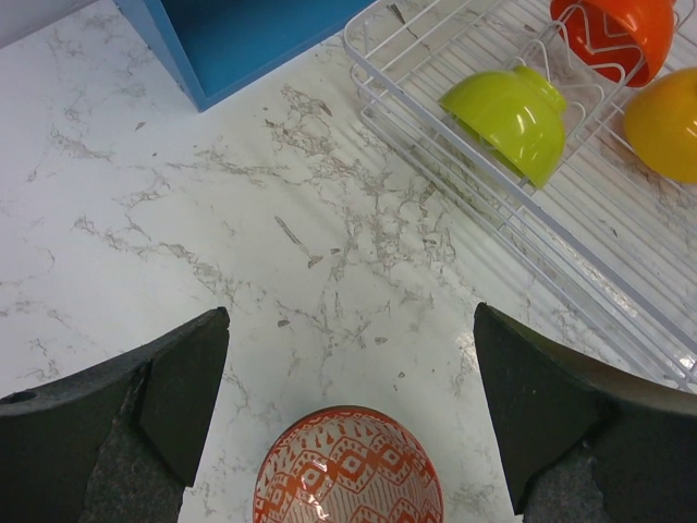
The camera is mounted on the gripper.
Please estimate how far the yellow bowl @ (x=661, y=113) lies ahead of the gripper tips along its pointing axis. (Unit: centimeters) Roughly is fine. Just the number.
26

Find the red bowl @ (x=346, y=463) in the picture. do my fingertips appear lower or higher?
higher

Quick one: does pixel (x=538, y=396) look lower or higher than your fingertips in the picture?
lower

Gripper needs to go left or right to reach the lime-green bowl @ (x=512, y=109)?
right

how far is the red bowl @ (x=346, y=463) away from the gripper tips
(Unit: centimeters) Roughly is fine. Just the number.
20

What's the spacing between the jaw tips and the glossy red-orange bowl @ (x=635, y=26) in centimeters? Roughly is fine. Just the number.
34

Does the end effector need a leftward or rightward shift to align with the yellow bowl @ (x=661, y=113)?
right

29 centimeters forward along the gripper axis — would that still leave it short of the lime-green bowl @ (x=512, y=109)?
nope

